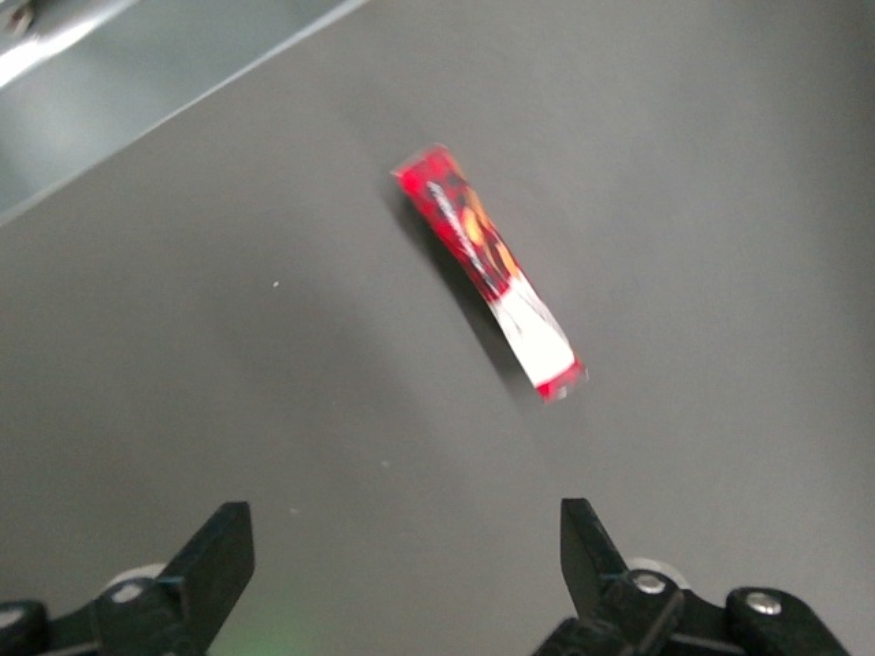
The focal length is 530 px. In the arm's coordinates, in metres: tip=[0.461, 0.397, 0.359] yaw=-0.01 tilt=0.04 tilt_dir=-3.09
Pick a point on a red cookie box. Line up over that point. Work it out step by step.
Red cookie box: at (490, 269)
Spot straight below the gripper: (440, 327)
Error right in the image ≈ 0.041 m
Error up in the image ≈ 0.060 m
Image right, in the arm's axes = (cos(yaw), sin(yaw)) = (cos(-0.01), sin(-0.01)) = (1.000, -0.010)
Image up, in the arm's axes = (-sin(yaw), cos(yaw)) = (0.010, 1.000)
Move = error right × image right + error up × image up = 0.041 × (1.000, -0.010) + 0.060 × (0.010, 1.000) = (0.042, 0.060) m
Goal = tip + move = (0.461, 0.397) + (0.042, 0.060) = (0.503, 0.457) m
Distance to move = √(0.042² + 0.060²) = 0.073 m
Already lined up (within 0.02 m)? 0.073 ≥ 0.02, so no
